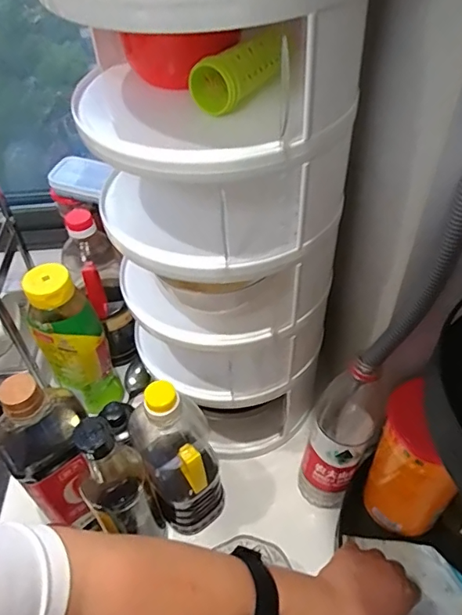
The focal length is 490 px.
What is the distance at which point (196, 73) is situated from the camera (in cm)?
36.9

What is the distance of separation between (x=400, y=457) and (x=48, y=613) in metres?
0.327

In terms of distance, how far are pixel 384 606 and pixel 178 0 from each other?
0.485 m

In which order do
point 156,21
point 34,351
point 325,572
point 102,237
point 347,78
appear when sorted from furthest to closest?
point 34,351, point 102,237, point 325,572, point 347,78, point 156,21

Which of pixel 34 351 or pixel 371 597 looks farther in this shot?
pixel 34 351

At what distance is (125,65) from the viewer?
0.458 meters

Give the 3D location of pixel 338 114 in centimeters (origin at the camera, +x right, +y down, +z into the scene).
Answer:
(7.9, -14.2, 36.1)

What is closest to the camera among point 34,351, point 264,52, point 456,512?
point 264,52

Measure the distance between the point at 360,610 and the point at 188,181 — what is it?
1.241ft

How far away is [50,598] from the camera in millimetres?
281

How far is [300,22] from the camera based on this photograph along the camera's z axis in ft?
0.957

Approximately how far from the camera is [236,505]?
60.2cm

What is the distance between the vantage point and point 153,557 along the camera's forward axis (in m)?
0.325

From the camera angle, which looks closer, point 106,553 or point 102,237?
point 106,553

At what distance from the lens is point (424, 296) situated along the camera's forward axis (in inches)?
16.08

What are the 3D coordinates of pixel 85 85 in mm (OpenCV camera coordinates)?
(-128, -196, 432)

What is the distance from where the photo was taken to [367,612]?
1.364 ft

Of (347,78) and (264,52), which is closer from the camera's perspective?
(347,78)

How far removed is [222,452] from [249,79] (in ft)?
1.480

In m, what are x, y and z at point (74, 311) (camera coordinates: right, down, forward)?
(-0.190, 0.005, 0.594)

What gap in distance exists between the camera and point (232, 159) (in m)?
0.343

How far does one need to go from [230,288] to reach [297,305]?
0.083 metres

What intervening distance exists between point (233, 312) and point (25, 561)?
273 mm
